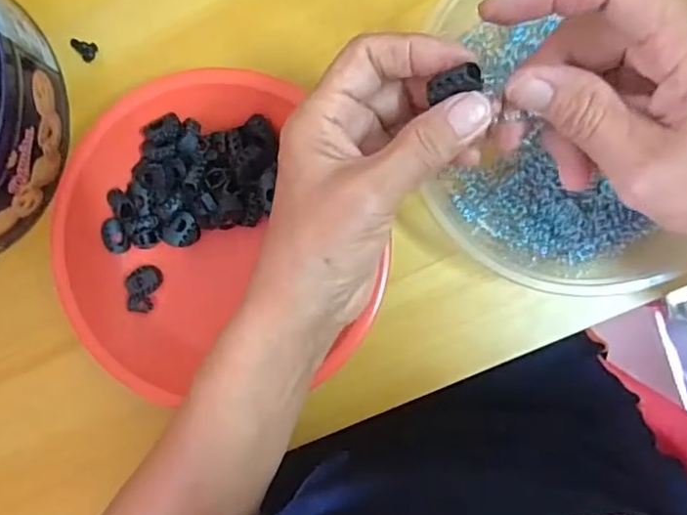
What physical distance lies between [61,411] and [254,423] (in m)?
0.199

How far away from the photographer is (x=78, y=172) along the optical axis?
33.1 cm

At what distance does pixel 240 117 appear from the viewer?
34.7cm

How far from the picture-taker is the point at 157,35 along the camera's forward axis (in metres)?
0.359

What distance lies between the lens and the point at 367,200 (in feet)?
0.768

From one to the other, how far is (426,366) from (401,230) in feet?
0.282

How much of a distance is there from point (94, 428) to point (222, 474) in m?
0.171

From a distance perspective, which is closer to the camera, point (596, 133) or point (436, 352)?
point (596, 133)

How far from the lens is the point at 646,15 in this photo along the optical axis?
0.693 ft

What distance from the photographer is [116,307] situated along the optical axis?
1.143 ft

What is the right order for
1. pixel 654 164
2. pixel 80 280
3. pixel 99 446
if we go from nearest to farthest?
pixel 654 164
pixel 80 280
pixel 99 446

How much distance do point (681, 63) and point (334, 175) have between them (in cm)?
12.3

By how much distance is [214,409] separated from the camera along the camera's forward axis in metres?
0.264

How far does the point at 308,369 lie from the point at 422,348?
111 millimetres

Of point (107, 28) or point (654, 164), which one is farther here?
point (107, 28)

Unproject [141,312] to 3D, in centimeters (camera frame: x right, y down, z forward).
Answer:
(-12.9, 3.5, 35.5)

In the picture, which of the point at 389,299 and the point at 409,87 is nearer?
the point at 409,87

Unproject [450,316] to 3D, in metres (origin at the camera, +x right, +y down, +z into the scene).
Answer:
(0.064, 0.037, 0.366)

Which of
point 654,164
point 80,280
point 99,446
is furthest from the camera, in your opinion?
point 99,446

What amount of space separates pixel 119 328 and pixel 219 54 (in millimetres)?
182

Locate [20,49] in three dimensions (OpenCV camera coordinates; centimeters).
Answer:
(-17.5, -11.2, 30.1)

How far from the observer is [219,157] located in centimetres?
34.1

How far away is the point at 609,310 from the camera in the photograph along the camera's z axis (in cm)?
35.2
